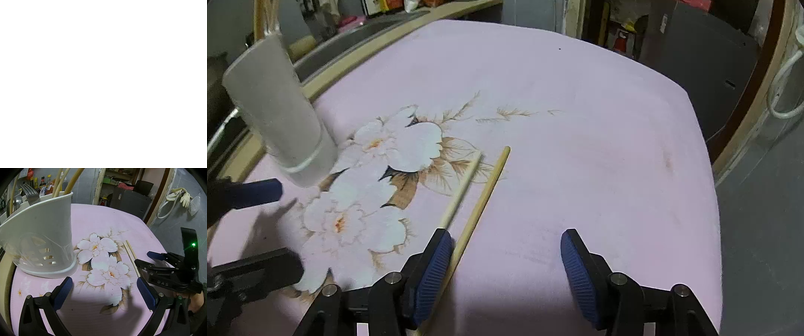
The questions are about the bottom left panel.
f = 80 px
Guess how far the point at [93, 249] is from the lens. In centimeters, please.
17.8
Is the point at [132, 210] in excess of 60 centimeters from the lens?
Yes
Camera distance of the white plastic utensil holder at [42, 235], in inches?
2.3
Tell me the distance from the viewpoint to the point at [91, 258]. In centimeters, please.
16.4
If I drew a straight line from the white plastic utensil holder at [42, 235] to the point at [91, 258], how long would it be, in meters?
0.114
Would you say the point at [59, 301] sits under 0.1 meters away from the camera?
Yes
